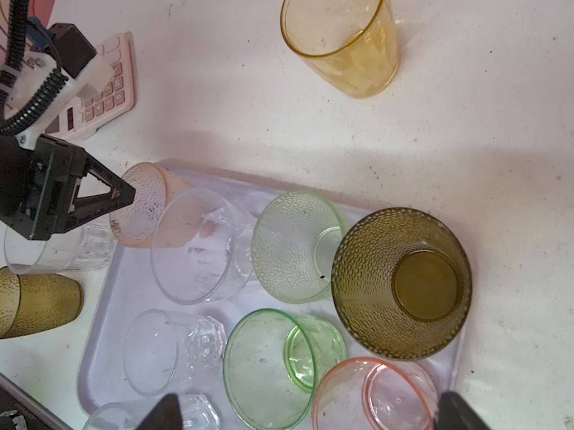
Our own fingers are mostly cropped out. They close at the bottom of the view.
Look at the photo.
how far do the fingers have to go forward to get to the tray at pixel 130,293 28.1 cm
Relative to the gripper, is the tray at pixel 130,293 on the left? Yes
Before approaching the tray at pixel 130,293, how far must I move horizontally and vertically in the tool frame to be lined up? Left: 19.3 cm, down: 19.9 cm
